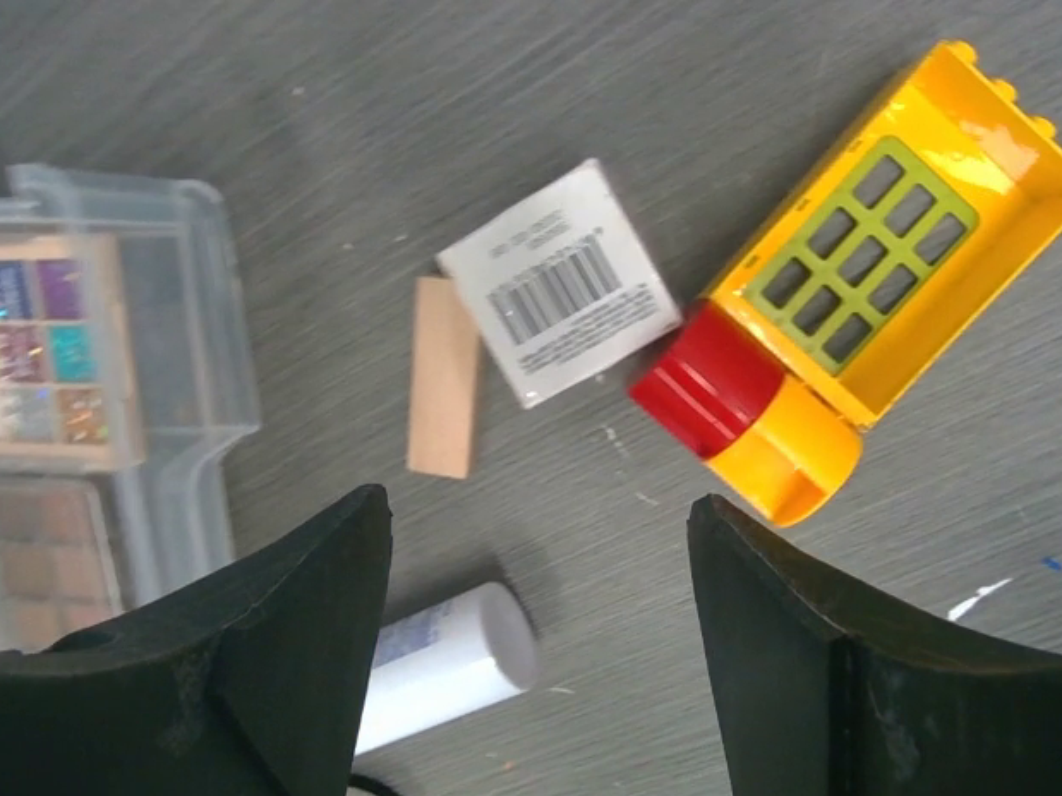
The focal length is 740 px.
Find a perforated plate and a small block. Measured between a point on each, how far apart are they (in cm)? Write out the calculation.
Perforated plate: at (891, 222), depth ≈ 24.9 cm
Small block: at (446, 335), depth ≈ 27.0 cm
Offset across the image ≈ 15.7 cm
Depth offset = 27.0 - 24.9 = 2.1 cm
Distance = √(offset across the image² + depth offset²) = √(15.7² + 2.1²) = 15.8 cm
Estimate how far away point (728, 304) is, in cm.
22.1
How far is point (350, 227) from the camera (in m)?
0.280
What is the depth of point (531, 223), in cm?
22.3
